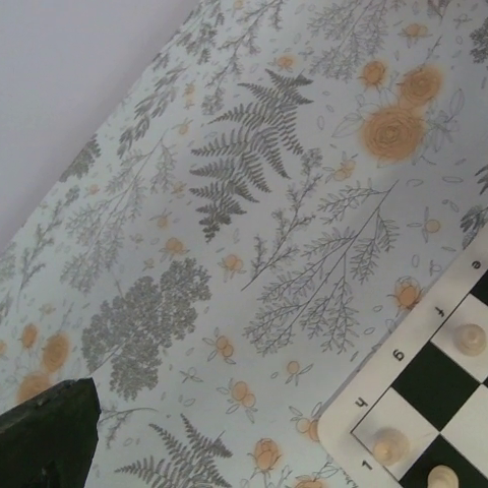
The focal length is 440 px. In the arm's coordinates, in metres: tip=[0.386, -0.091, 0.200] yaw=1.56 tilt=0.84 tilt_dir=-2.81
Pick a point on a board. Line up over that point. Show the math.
Board: pixel (425, 390)
Going straight down, the gripper lands at: (416, 400)
Offset right in the picture: about 0.006 m
Offset up in the picture: about 0.005 m
Picture right, in the arm's axes = (cos(yaw), sin(yaw)) = (cos(1.56), sin(1.56)) = (0.011, 1.000)
Picture up, in the arm's axes = (-sin(yaw), cos(yaw)) = (-1.000, 0.011)
Move = offset right * picture right + offset up * picture up = 0.006 * (0.011, 1.000) + 0.005 * (-1.000, 0.011) = (-0.005, 0.006) m
New position = tip + move = (0.386, -0.091) + (-0.005, 0.006) = (0.381, -0.085) m
Distance to move = sqrt((-0.005)^2 + 0.006^2) = 0.008 m
Already lined up (within 0.02 m)? 0.008 < 0.02, so yes
